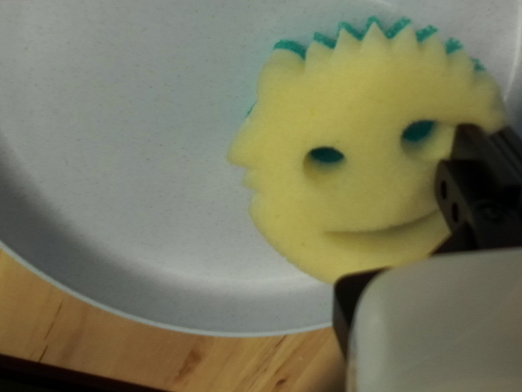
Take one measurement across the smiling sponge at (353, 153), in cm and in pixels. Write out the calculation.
True size ≈ 9.9 cm
Endpoints: (297, 267), (415, 30)
Apparent size = sqrt((415 - 297)^2 + (267 - 30)^2) = 265 px
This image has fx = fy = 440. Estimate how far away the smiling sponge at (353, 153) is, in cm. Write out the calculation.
Distance from the camera = focal length * true size / apparent size = 440 * 9.9 / 265 = 16.4 cm
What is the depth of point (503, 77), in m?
0.194
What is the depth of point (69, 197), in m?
0.194
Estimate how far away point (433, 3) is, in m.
0.176
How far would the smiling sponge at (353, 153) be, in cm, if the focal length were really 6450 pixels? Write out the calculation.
Distance from the camera = focal length * true size / apparent size = 6450 * 9.9 / 265 = 241.0 cm
